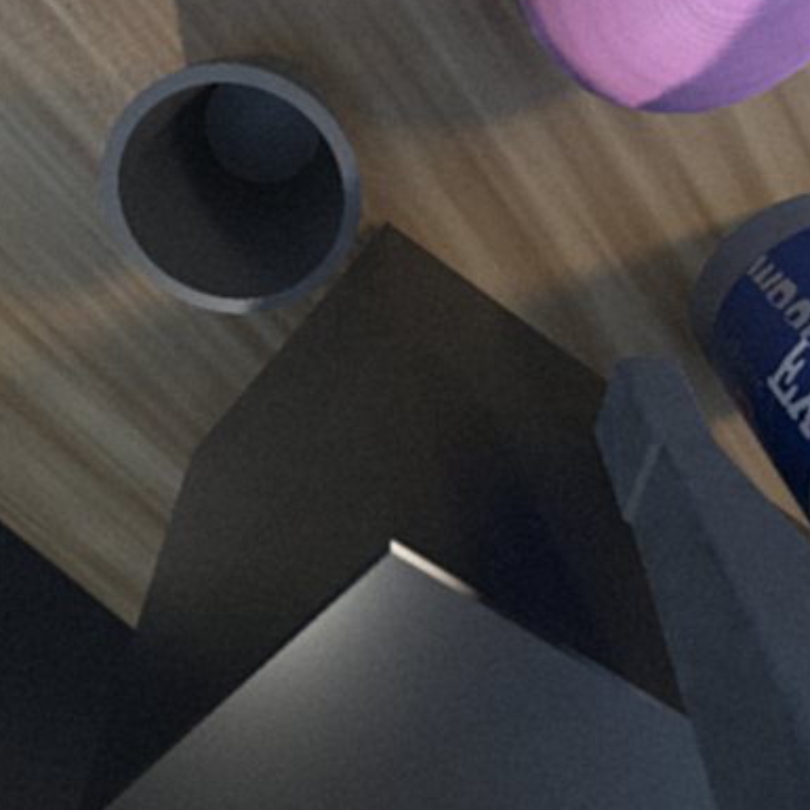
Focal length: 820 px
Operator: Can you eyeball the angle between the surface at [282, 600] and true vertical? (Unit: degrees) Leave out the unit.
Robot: 0
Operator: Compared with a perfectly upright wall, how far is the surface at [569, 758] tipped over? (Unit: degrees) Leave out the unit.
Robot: 90
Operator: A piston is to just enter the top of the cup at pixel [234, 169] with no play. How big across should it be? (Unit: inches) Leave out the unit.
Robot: 1.6
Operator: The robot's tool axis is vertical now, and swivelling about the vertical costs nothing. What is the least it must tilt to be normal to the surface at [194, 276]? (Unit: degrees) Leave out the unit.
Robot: 83
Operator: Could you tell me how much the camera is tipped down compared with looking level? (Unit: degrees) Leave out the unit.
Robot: 55
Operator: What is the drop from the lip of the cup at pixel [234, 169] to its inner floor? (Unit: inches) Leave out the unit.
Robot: 1.7
